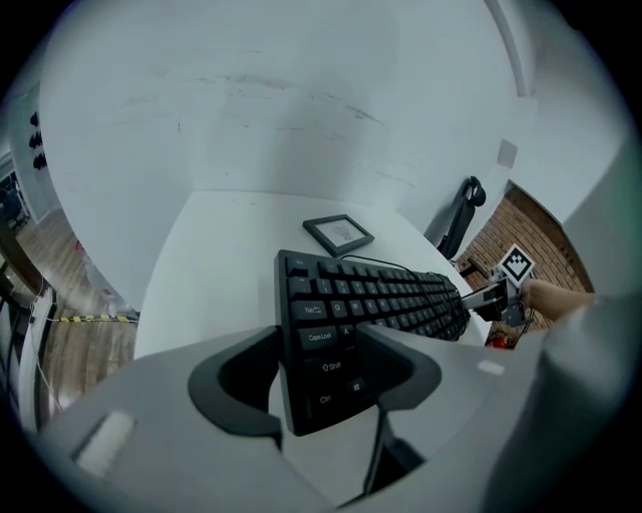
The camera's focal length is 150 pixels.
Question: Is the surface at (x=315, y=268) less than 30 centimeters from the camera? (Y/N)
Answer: Y

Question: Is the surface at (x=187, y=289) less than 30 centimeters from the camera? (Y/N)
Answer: Y

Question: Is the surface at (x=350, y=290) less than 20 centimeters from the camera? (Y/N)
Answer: Y

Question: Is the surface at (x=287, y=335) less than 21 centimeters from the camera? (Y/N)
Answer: Y

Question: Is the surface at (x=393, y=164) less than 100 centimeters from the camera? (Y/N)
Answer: Y

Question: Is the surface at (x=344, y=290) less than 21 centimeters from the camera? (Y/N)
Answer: Y

